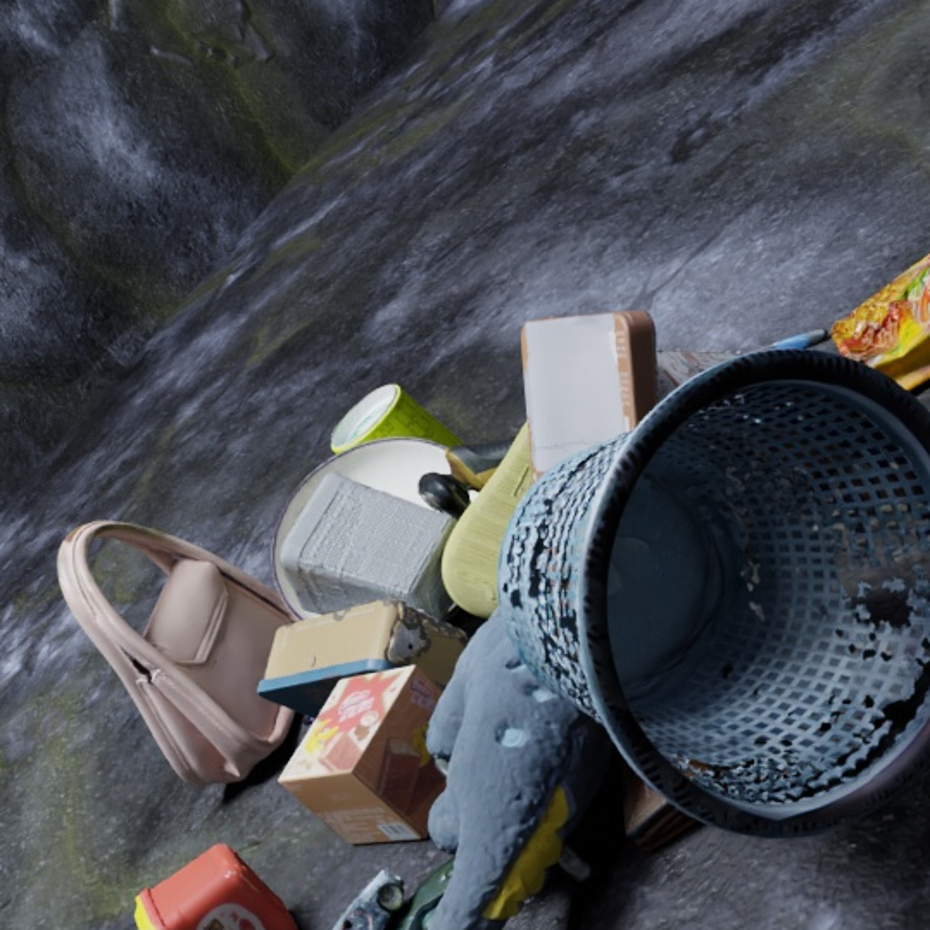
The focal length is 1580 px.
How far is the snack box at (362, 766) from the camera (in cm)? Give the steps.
Opposite edges: (363, 674), (363, 844)
Real size across the view ~ 11.9 cm
Size in the image = 844 - 674 = 170 px
Depth = focal length * real size / size in the image = 1580 * 11.9 / 170 = 110.6 cm
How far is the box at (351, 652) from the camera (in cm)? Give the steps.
Opposite edges: (258, 685), (466, 634)
Real size across the view ~ 16.4 cm
Size in the image = sqrt((466 - 258)**2 + (685 - 634)**2) = 214 px
Depth = focal length * real size / size in the image = 1580 * 16.4 / 214 = 121.1 cm
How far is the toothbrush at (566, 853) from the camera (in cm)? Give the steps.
Opposite edges: (439, 761), (586, 881)
Real size across the view ~ 11.7 cm
Size in the image = sqrt((586 - 439)**2 + (881 - 761)**2) = 190 px
Depth = focal length * real size / size in the image = 1580 * 11.7 / 190 = 97.3 cm
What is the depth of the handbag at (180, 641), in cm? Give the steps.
Opposite edges: (88, 522), (250, 774)
Real size across the view ~ 25.1 cm
Size in the image = sqrt((250 - 88)**2 + (774 - 522)**2) = 300 px
Depth = focal length * real size / size in the image = 1580 * 25.1 / 300 = 132.2 cm
